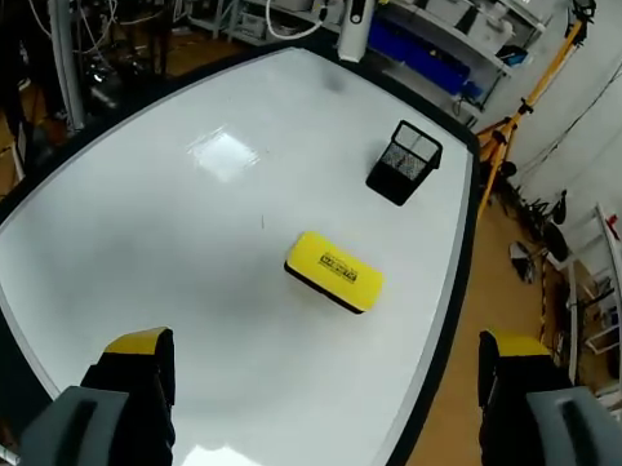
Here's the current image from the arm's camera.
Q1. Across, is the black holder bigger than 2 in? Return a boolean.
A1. true

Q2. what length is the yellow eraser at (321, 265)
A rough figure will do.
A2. 4 in

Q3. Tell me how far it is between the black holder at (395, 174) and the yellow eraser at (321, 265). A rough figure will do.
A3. 7 in

